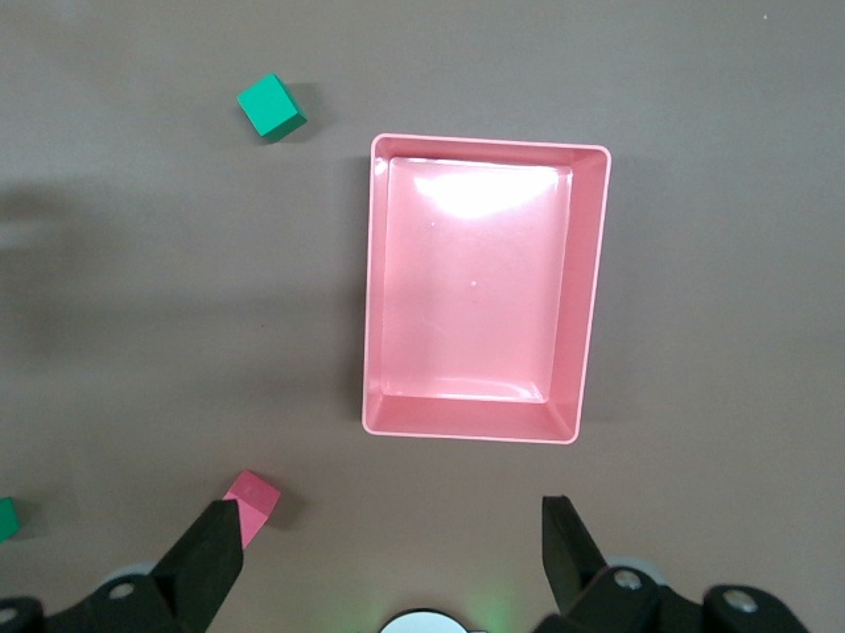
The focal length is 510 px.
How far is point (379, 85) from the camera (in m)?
0.587
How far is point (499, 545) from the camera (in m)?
0.713
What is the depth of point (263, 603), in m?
0.739
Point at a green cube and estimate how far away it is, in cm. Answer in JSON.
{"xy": [268, 104], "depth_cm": 55.0}
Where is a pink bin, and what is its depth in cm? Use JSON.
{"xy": [485, 227], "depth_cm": 61.9}
